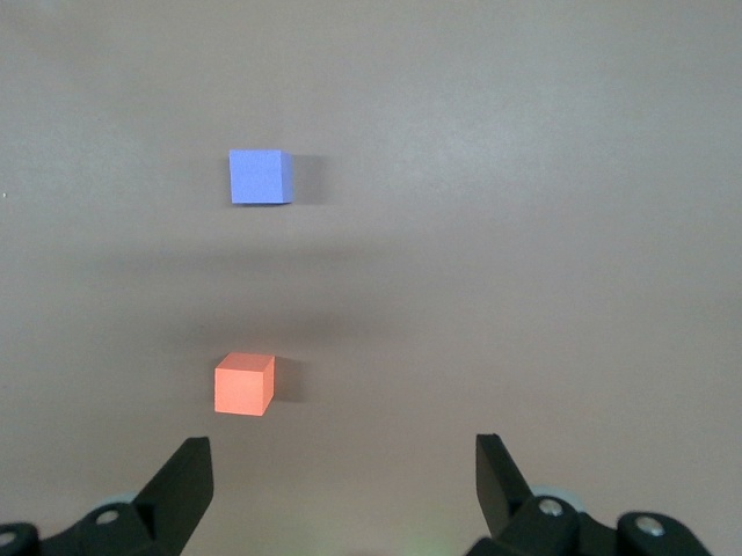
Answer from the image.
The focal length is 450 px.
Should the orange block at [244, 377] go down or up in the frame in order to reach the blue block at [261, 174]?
up
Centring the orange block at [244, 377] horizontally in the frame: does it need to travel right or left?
right
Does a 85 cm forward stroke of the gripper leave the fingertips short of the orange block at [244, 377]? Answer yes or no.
No.
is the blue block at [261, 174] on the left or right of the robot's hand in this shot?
left
